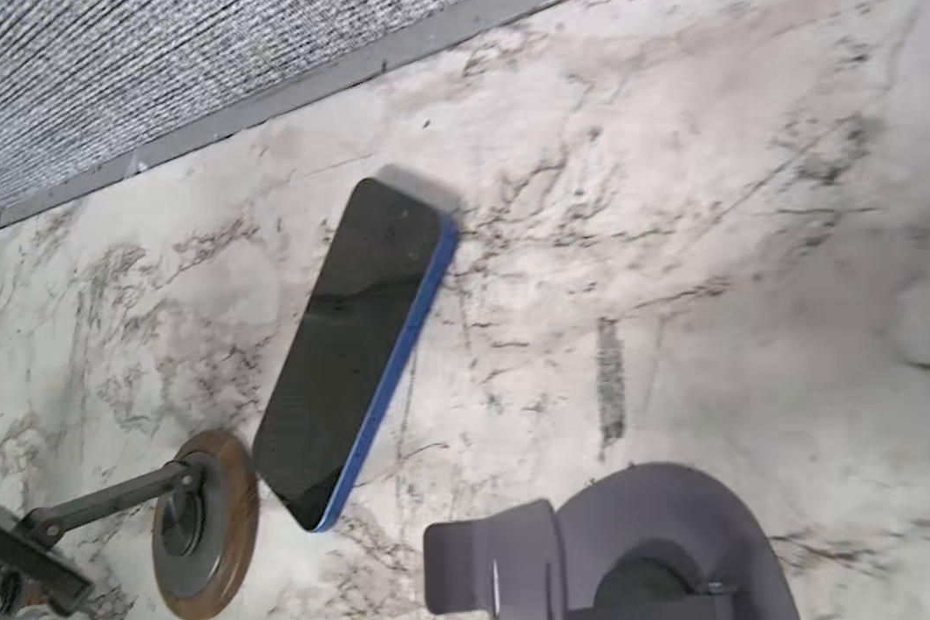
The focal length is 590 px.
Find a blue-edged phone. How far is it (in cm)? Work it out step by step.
Location: (395, 237)
Opposite edges: (283, 501), (413, 198)
Span in pixels = √((413 - 283)² + (501 - 198)²) = 330 px
True span ≈ 14.5 cm
Depth = focal length × true span / span in pixels = 590 × 14.5 / 330 = 25.9 cm
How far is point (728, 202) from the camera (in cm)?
18.7
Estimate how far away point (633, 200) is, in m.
0.21
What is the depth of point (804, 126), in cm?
17.7
